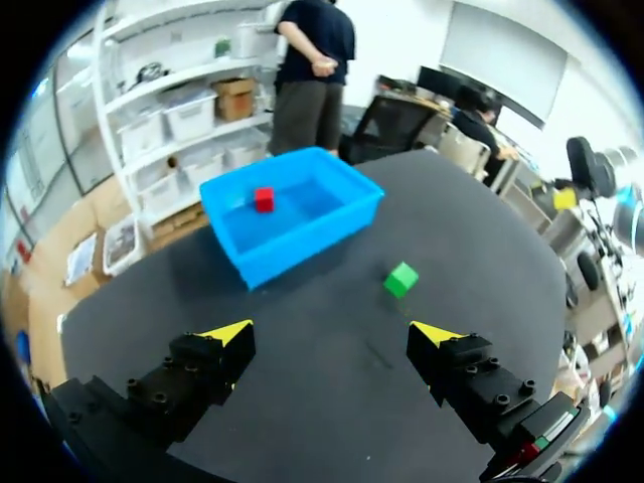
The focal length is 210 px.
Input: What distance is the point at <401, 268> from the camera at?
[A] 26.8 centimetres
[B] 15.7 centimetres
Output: [A]
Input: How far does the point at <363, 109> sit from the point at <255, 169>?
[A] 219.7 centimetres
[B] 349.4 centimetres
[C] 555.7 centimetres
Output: [A]
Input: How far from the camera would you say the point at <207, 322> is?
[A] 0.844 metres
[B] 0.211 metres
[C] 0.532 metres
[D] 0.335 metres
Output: [B]
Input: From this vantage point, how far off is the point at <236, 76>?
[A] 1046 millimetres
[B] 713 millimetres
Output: [A]
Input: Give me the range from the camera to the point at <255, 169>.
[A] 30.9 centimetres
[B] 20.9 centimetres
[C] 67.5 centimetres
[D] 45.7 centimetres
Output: [A]
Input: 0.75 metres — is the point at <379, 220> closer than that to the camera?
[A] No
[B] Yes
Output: [B]
